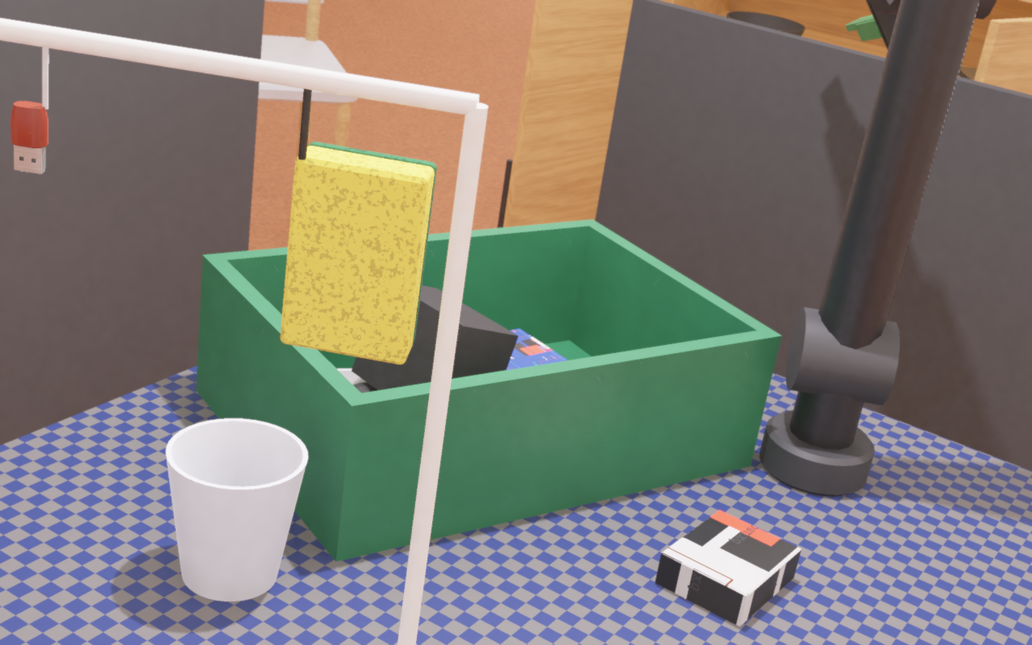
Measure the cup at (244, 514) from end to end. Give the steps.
Physical size ≈ 11.7 cm
Opposite edges: (232, 418), (255, 596)
Size in the image = sqrt((255 - 232)^2 + (596 - 418)^2) = 179 px
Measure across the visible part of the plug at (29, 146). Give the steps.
Physical size ≈ 3.1 cm
Opposite edges: (29, 101), (29, 172)
Size in the image = 172 - 101 = 71 px
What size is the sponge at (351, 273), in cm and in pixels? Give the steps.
Physical size ≈ 9.0 cm
Opposite edges: (341, 353), (368, 151)
Size in the image = sqrt((368 - 341)^2 + (353 - 151)^2) = 204 px
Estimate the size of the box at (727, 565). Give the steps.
Physical size ≈ 7.7 cm
Opposite edges: (678, 540), (777, 591)
Size in the image = sqrt((777 - 678)^2 + (591 - 540)^2) = 111 px
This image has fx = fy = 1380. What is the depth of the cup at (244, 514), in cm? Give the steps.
Distance from the camera = focal length * physical size / size in the image = 1380 * 11.7 / 179 = 90.2 cm
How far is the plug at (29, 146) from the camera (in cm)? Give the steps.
Distance from the camera = focal length * physical size / size in the image = 1380 * 3.1 / 71 = 60.3 cm
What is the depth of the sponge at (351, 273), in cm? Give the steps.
Distance from the camera = focal length * physical size / size in the image = 1380 * 9.0 / 204 = 60.9 cm
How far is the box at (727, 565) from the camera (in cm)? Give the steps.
Distance from the camera = focal length * physical size / size in the image = 1380 * 7.7 / 111 = 95.7 cm
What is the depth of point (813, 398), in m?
1.102
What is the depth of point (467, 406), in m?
0.941
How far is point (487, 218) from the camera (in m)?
3.516
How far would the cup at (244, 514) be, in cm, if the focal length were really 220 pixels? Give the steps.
Distance from the camera = focal length * physical size / size in the image = 220 * 11.7 / 179 = 14.4 cm
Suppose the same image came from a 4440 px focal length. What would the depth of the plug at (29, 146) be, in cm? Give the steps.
Distance from the camera = focal length * physical size / size in the image = 4440 * 3.1 / 71 = 193.9 cm
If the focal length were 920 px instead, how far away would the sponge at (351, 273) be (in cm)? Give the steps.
Distance from the camera = focal length * physical size / size in the image = 920 * 9.0 / 204 = 40.6 cm
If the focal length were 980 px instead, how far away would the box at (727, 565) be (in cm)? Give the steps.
Distance from the camera = focal length * physical size / size in the image = 980 * 7.7 / 111 = 68.0 cm
